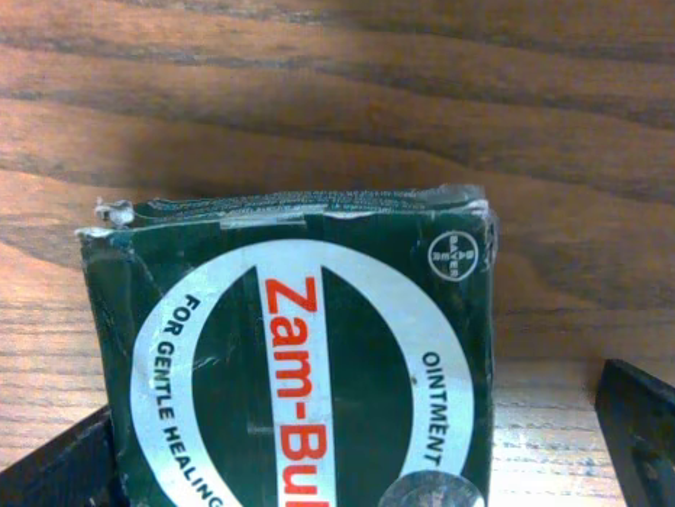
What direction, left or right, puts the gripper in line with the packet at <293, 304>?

left

